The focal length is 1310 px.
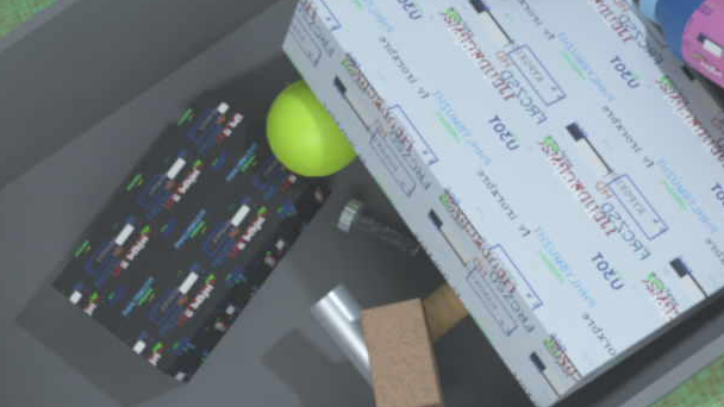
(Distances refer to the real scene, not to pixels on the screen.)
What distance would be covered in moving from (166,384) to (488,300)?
0.907 ft

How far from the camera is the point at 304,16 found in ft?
2.569

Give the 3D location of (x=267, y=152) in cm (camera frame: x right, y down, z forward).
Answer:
(-6.3, -3.4, 87.6)

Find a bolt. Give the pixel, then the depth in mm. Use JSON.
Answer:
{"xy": [374, 227], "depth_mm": 904}

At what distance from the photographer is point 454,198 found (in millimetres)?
733

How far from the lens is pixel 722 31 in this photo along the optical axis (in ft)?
2.488

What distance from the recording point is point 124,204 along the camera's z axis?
87.9 cm

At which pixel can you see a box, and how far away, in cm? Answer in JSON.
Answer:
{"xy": [542, 154], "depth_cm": 76.4}

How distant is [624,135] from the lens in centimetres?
78.6

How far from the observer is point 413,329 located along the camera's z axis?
0.796m

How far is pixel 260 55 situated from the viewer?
0.961 metres

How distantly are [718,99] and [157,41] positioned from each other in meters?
0.392

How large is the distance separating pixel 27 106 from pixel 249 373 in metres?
0.235

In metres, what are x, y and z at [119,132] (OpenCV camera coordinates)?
(-0.177, -0.052, 0.959)

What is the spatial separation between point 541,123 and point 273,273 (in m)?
0.244

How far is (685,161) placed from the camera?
789mm
